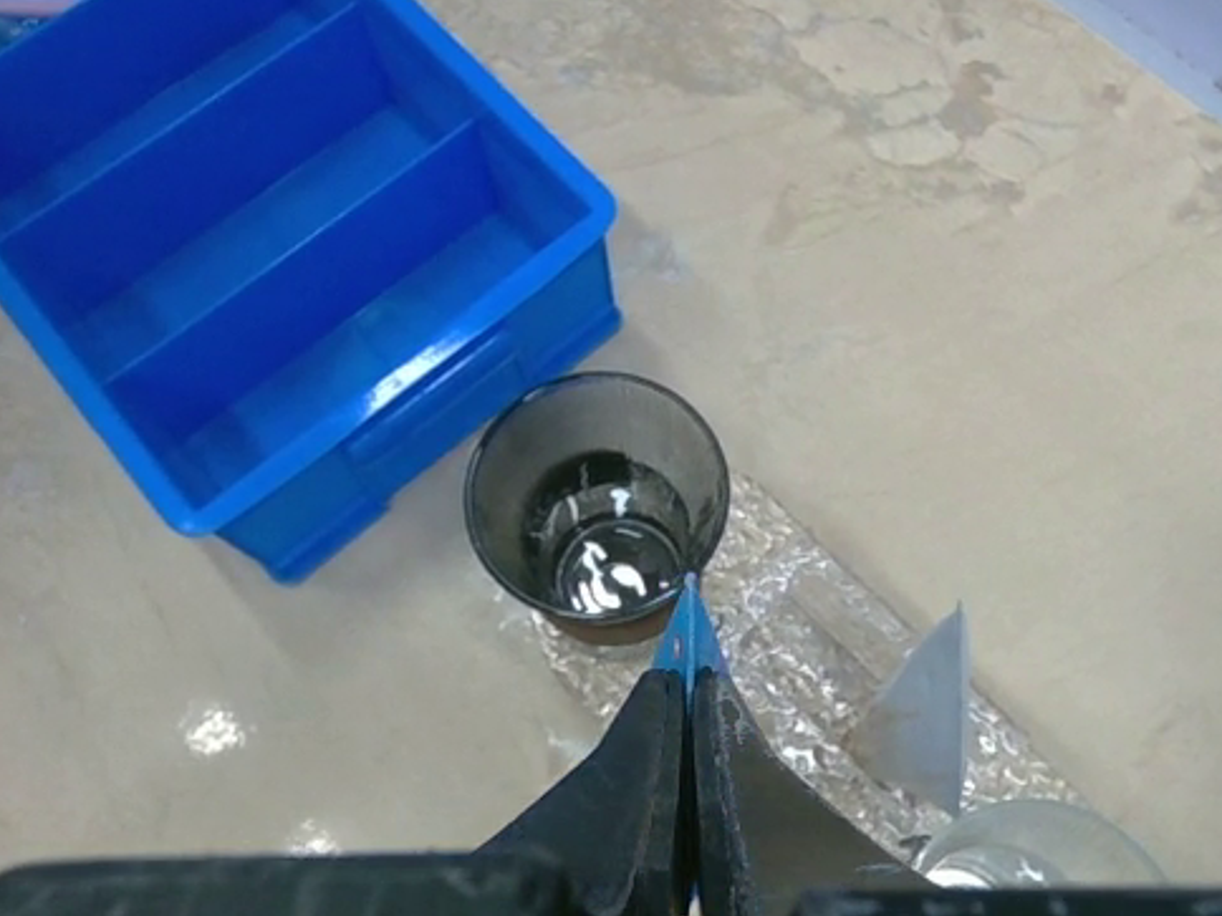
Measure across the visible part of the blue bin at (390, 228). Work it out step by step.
True span ≈ 19.6 cm
Opposite edges: (30, 341), (434, 22)
Apparent span = √((434 - 30)² + (341 - 22)²) = 515 px
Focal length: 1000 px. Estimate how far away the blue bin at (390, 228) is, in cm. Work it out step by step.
Depth = focal length × true span / apparent span = 1000 × 19.6 / 515 = 38.1 cm
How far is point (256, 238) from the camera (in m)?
0.458
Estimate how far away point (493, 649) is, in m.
0.410
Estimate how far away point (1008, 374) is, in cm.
44.3
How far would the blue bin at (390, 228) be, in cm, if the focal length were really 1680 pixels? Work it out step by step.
Depth = focal length × true span / apparent span = 1680 × 19.6 / 515 = 63.9 cm
